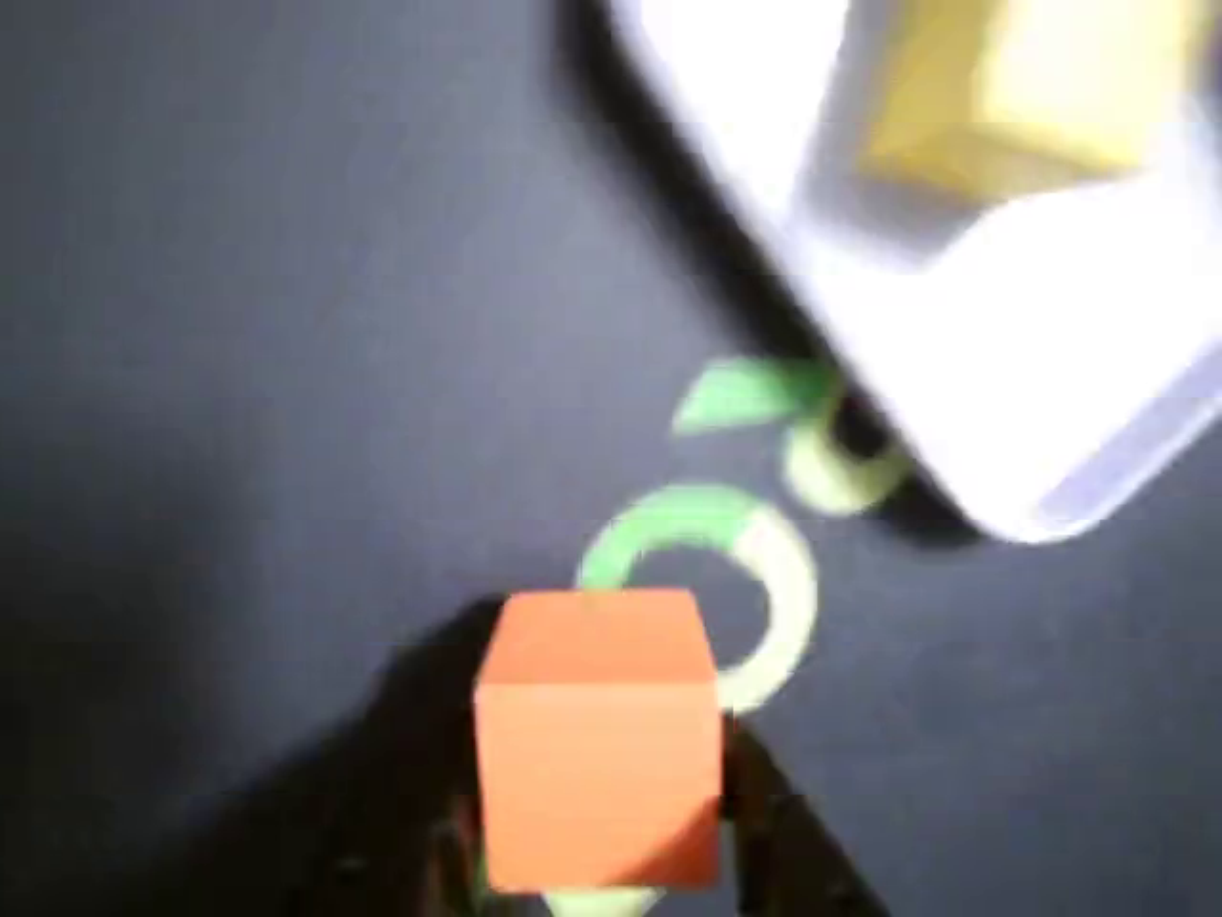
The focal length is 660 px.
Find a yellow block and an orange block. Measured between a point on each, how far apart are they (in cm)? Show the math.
Yellow block: pixel (1016, 96), depth ≈ 8.2 cm
Orange block: pixel (596, 692), depth ≈ 8.1 cm
Gap across the image ≈ 9.0 cm
Depth gap = 8.2 - 8.1 = 0.1 cm
Total distance = √(gap across the image² + depth gap²) = √(9.0² + 0.1²) = 9.0 cm
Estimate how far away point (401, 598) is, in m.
0.107
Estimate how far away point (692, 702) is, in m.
0.082
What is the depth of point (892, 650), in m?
0.126
